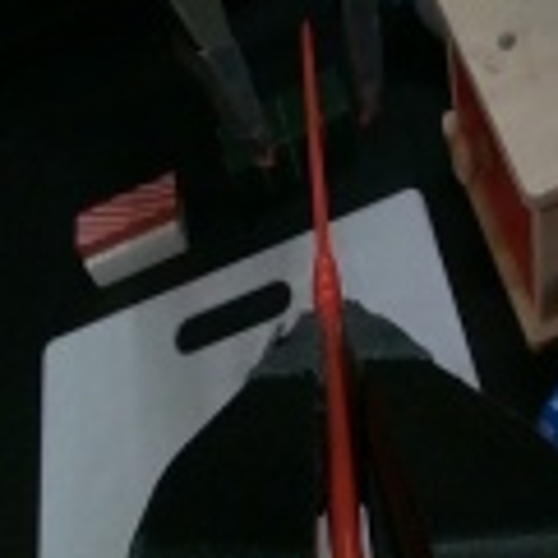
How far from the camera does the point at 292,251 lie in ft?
1.642

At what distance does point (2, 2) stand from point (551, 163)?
0.643 m

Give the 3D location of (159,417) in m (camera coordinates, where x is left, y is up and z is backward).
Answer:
(0.077, -0.066, -0.470)

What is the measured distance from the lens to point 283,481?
8.4cm

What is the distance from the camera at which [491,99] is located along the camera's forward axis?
362 millimetres

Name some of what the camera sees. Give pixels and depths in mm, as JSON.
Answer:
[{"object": "flat red block", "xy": [131, 228], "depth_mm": 519}]

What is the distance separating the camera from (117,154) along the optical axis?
601mm

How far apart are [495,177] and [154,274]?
0.246 m

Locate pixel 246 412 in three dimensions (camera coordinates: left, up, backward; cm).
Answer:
(0.4, -1.4, -9.9)

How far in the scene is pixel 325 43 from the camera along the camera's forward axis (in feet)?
1.923

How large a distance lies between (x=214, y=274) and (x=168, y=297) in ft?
0.115

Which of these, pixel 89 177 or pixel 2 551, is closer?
pixel 2 551

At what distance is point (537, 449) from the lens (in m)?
0.085

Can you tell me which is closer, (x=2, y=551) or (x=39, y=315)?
(x=2, y=551)

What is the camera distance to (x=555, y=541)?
0.072m

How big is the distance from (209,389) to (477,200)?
19.4 centimetres

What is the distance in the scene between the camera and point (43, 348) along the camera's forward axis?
1.728 feet

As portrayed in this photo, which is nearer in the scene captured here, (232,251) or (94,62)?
(232,251)
